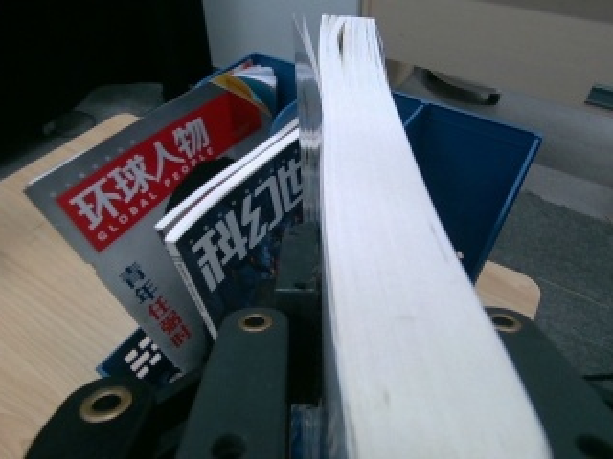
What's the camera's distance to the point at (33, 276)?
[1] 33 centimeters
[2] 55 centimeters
2
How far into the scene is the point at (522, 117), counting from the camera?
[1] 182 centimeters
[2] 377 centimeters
1
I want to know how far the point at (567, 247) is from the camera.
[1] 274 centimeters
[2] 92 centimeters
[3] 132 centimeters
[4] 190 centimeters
3
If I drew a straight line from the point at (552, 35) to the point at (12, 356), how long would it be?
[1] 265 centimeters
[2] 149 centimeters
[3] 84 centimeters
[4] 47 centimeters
2
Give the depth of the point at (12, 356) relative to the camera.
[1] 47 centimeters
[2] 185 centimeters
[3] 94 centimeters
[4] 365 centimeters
1
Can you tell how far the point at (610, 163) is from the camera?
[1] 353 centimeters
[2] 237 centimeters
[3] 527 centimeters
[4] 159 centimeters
4
